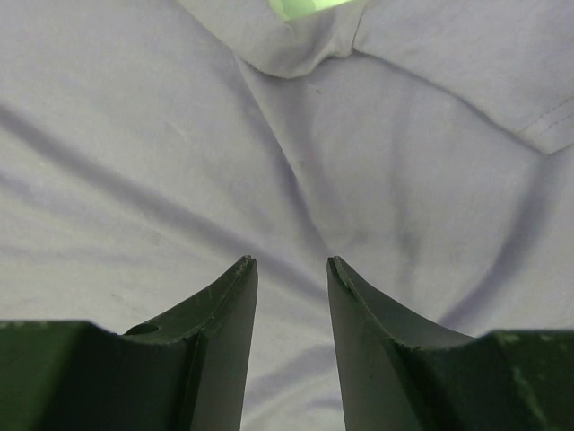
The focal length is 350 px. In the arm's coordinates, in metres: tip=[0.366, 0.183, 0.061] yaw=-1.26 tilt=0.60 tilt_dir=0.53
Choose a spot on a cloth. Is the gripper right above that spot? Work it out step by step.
Cloth: at (184, 136)
Spot straight below the gripper: (304, 229)
Error right in the image ≈ -0.064 m
Error up in the image ≈ 0.049 m
Image right, in the arm's axes = (cos(yaw), sin(yaw)) = (cos(-1.26), sin(-1.26)) = (0.306, -0.952)
Image up, in the arm's axes = (-sin(yaw), cos(yaw)) = (0.952, 0.306)
Move = error right × image right + error up × image up = -0.064 × (0.306, -0.952) + 0.049 × (0.952, 0.306) = (0.027, 0.076) m
Target = tip + move = (0.366, 0.183) + (0.027, 0.076) = (0.393, 0.259) m
Length of the move = √(0.027² + 0.076²) = 0.081 m
Lined up (within 0.02 m)? 0.081 ≥ 0.02, so no
